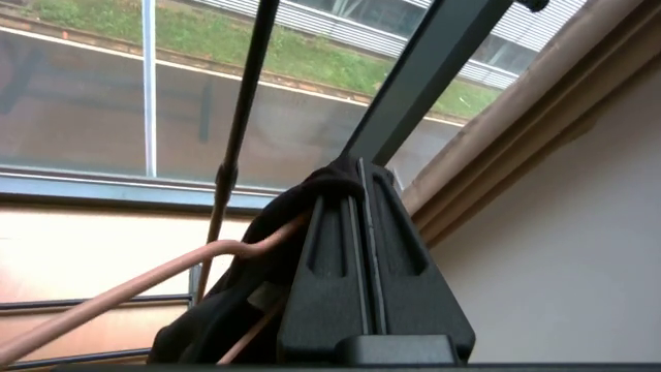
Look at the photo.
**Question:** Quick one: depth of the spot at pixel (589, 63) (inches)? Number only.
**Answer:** 20.8

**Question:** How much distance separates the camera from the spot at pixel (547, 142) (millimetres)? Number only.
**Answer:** 636

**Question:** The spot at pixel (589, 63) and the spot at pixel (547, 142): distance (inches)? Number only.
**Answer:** 6.1

